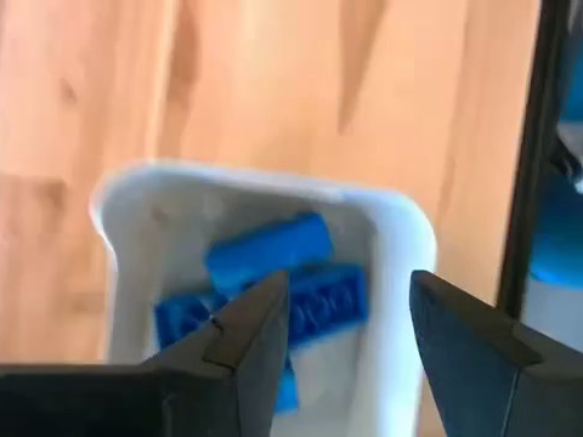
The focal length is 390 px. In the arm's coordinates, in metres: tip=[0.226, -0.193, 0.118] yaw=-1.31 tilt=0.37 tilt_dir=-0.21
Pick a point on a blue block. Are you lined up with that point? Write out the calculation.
Blue block: at (286, 244)
Going straight down, the gripper lands at: (307, 255)
Gap right in the picture: about -0.012 m
Gap up in the picture: about 0.005 m
Picture right, in the arm's axes = (cos(yaw), sin(yaw)) = (cos(-1.31), sin(-1.31)) = (0.258, -0.966)
Picture up, in the arm's axes = (-sin(yaw), cos(yaw)) = (0.966, 0.258)
Move = gap right * picture right + gap up * picture up = -0.012 * (0.258, -0.966) + 0.005 * (0.966, 0.258) = (0.002, 0.013) m
Target = tip + move = (0.226, -0.193) + (0.002, 0.013) = (0.228, -0.180) m
Distance to move = sqrt(0.002^2 + 0.013^2) = 0.013 m
Lined up (within 0.02 m)? 0.013 < 0.02, so yes
